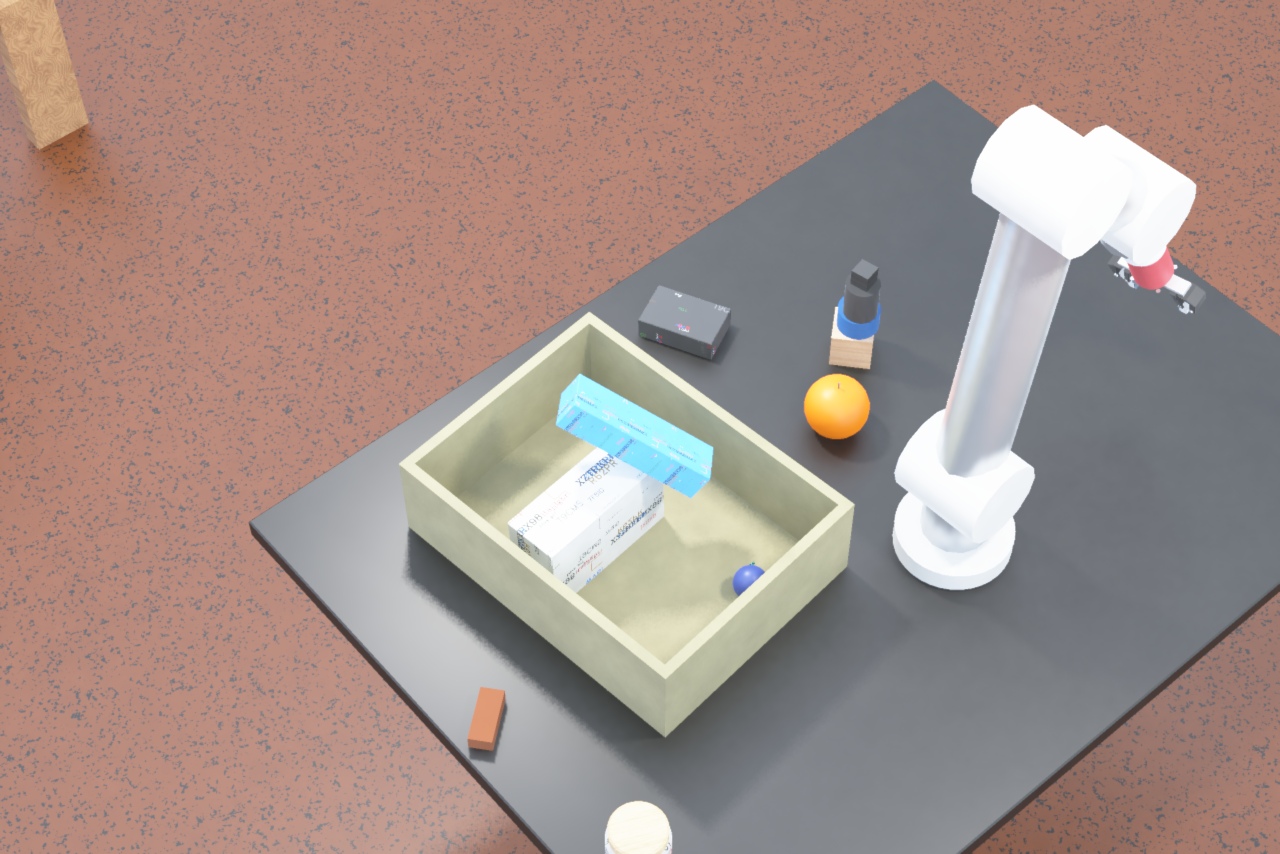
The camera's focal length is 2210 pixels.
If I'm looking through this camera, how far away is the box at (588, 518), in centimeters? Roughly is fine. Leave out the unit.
240
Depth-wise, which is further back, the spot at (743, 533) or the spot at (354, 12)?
spot at (354, 12)
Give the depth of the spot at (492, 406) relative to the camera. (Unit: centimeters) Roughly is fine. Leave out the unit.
249
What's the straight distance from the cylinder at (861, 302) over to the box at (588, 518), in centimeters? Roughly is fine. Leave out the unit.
43
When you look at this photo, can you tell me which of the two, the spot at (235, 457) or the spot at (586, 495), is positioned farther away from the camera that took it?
spot at (235, 457)
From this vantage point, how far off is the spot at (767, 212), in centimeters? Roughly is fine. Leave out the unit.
282
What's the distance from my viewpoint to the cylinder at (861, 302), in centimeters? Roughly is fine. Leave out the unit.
257
